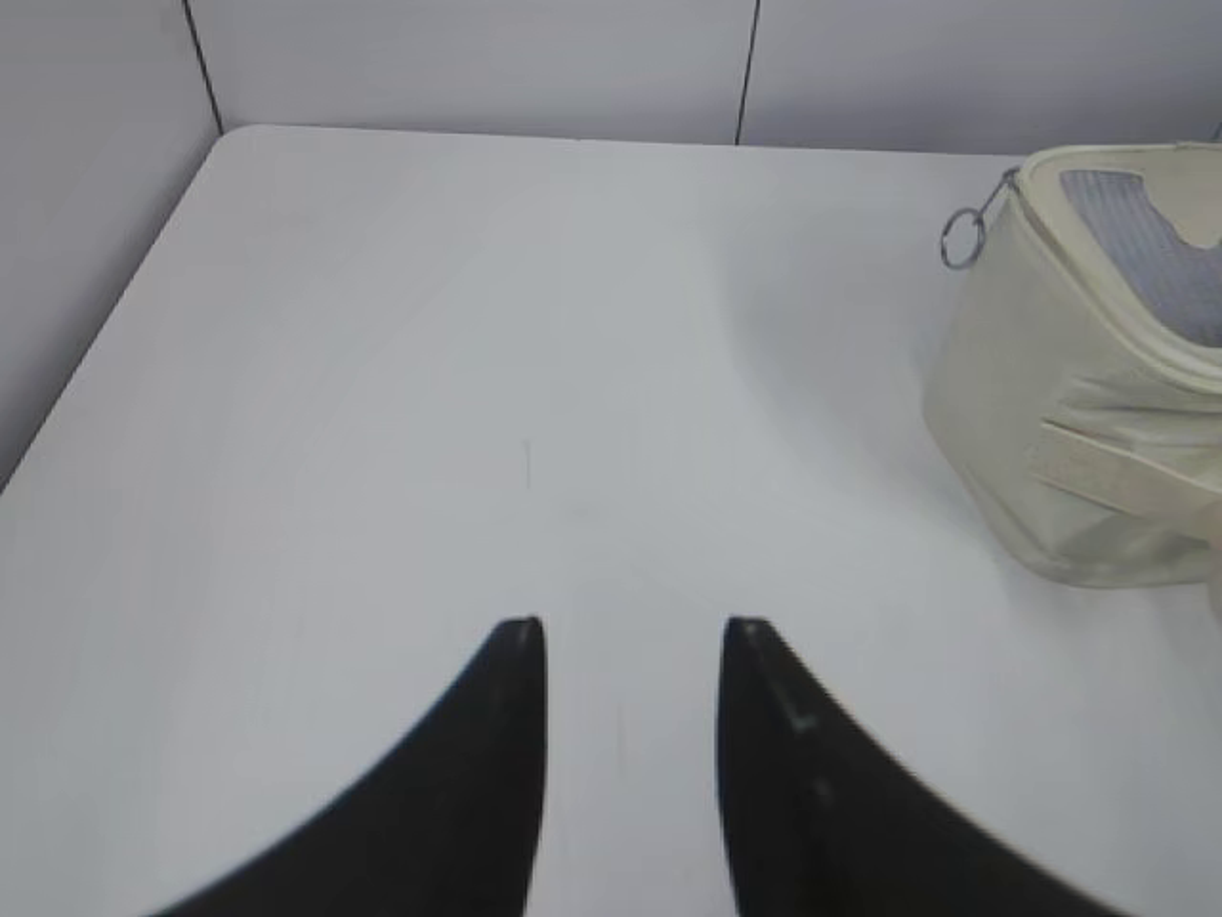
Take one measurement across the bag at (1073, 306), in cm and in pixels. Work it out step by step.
Physical span ~ 19.4 cm
Opposite edges: (1073, 148), (1073, 585)
Apparent span = 585 - 148 = 437 px
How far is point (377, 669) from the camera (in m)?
0.39
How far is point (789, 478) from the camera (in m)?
0.47
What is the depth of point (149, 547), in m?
0.42
